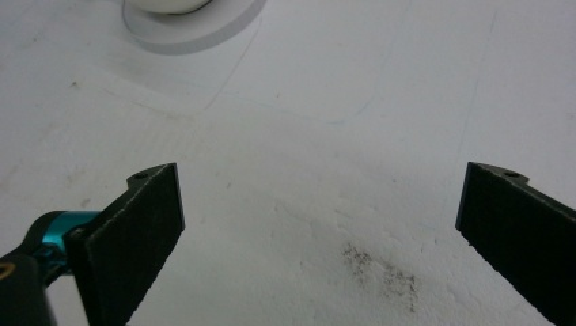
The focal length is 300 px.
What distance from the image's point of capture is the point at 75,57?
0.329 m

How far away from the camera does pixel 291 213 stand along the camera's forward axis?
0.698ft

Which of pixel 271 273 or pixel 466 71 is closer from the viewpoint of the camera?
pixel 271 273

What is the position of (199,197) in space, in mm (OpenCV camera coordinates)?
(-69, 27, 231)

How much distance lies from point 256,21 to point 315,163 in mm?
172

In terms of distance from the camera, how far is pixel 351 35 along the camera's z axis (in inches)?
10.61

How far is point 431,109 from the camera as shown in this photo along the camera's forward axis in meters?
0.227

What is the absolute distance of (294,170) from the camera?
0.742 ft

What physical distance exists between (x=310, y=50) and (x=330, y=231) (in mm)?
165

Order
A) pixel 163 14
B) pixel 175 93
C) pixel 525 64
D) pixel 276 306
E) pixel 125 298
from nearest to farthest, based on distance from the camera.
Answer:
pixel 125 298 < pixel 276 306 < pixel 525 64 < pixel 175 93 < pixel 163 14

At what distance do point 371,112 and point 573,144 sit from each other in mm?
135

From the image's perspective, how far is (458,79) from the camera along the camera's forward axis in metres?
0.233

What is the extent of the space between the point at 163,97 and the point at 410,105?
0.221 m

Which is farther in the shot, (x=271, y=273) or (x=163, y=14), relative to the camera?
(x=163, y=14)

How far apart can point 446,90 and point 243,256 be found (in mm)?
199

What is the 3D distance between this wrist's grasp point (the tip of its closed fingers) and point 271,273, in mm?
112

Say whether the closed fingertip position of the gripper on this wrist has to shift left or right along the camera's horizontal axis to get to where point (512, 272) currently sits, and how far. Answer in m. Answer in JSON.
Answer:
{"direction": "right", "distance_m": 0.049}

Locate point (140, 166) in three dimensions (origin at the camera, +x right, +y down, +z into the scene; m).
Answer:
(-0.126, 0.003, 0.252)

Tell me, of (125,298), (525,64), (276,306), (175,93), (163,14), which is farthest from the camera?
(163,14)

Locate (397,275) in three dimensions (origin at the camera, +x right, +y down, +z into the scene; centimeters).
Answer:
(6.9, 7.1, 18.5)

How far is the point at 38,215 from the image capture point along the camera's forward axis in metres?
0.250

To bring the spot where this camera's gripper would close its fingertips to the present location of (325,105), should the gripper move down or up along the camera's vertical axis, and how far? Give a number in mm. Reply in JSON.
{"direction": "up", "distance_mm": 54}

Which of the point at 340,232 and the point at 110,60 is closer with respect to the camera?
the point at 340,232

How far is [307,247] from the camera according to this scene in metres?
0.201

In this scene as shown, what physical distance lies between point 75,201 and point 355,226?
0.231 metres

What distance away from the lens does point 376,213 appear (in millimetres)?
203

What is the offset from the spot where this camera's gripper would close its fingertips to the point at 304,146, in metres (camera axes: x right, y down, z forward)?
(0.005, -0.020, 0.120)
